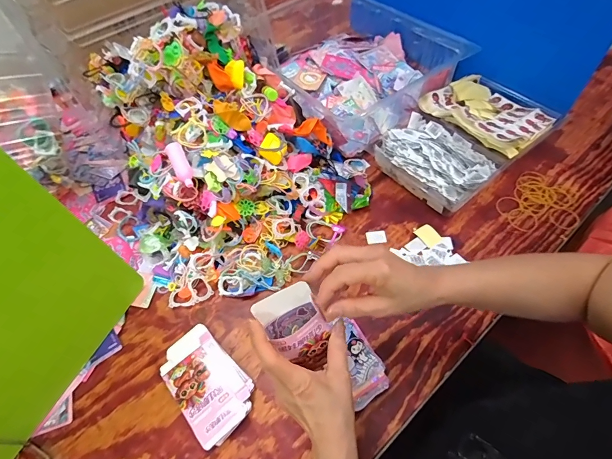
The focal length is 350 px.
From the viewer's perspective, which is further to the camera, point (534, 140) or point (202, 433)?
point (534, 140)

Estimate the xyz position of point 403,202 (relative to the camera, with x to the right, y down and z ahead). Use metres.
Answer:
(0.179, -0.050, 0.652)

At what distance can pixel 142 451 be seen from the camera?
470 millimetres

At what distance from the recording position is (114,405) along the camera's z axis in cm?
50.4

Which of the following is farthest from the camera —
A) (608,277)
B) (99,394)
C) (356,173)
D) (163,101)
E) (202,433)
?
(356,173)

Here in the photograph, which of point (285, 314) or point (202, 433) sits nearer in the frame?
point (285, 314)

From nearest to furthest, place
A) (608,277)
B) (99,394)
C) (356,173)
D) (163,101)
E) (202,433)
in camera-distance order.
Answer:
1. (608,277)
2. (202,433)
3. (99,394)
4. (163,101)
5. (356,173)

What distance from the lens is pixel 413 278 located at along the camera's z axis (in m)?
0.370

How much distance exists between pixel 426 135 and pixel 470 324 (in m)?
0.359

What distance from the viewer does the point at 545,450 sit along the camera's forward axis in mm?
454

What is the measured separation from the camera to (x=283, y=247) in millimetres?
618

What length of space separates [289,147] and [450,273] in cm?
39.9

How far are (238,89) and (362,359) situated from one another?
1.627 ft

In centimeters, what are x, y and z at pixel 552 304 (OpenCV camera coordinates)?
(26.1, 7.9, 37.5)

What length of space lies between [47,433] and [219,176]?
1.442 ft

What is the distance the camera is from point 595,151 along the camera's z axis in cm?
67.2

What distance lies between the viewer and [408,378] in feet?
1.598

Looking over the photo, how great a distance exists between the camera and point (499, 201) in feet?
2.067

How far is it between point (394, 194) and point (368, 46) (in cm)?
41.5

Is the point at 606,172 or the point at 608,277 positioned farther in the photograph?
the point at 606,172

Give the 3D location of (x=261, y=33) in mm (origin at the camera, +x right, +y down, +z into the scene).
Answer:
(-81, -359, 646)

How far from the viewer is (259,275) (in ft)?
1.865

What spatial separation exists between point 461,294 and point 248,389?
0.308 m
